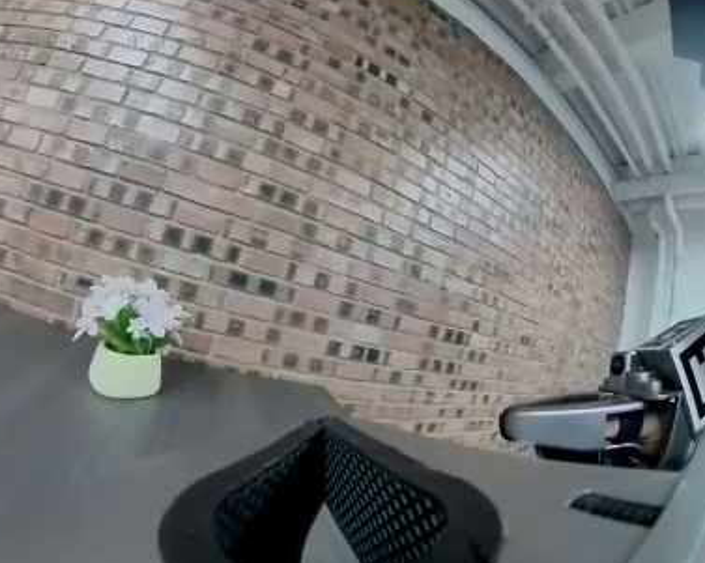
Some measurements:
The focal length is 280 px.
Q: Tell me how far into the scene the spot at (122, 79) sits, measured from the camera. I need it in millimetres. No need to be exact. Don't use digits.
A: Four hundred eighty-eight millimetres
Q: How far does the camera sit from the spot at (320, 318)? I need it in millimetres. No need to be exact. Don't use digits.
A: Seven hundred eighty-eight millimetres
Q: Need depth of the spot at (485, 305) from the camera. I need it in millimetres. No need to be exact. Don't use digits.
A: One thousand one hundred six millimetres
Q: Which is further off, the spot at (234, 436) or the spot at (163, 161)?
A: The spot at (163, 161)
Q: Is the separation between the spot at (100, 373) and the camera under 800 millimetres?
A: Yes
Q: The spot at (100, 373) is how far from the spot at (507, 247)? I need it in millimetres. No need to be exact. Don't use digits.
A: One thousand three hundred eighty-two millimetres
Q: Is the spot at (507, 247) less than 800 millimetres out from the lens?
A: No
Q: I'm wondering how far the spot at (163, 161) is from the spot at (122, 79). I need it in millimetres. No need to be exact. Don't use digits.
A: Two hundred seventy-one millimetres
